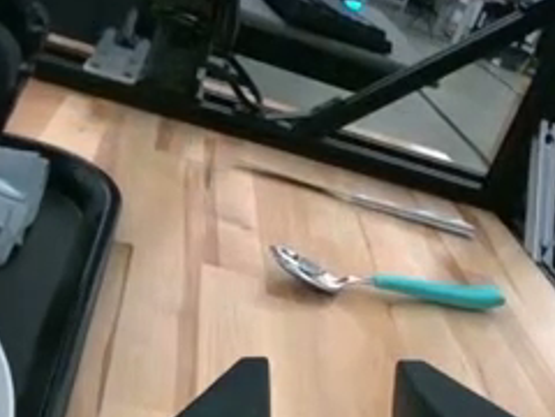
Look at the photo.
- For pixel (160, 47) and pixel (33, 255), whose distance to the camera is larger? Return JSON.
- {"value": "pixel (160, 47)"}
- Of the two, pixel (338, 225) and pixel (243, 392), which is closest to the camera? Return JSON.
- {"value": "pixel (243, 392)"}
- How far back from the lens is pixel (352, 408) in centimetres? Return JSON.
- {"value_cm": 39.9}
